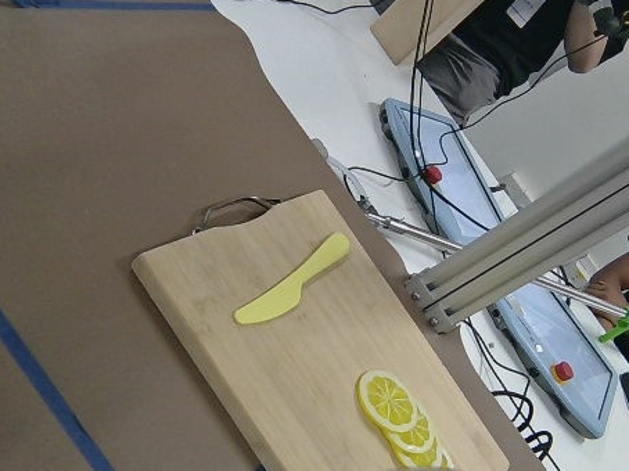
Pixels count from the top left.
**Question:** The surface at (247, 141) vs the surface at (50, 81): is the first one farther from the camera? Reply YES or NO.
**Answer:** YES

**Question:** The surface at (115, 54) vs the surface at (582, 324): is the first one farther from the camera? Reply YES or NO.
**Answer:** NO

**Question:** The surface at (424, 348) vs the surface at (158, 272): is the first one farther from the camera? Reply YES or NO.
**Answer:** YES

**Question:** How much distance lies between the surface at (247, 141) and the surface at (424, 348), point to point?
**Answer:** 10.3 inches

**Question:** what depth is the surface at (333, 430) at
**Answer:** 18.7 inches

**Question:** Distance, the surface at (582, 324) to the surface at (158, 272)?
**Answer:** 35.6 inches

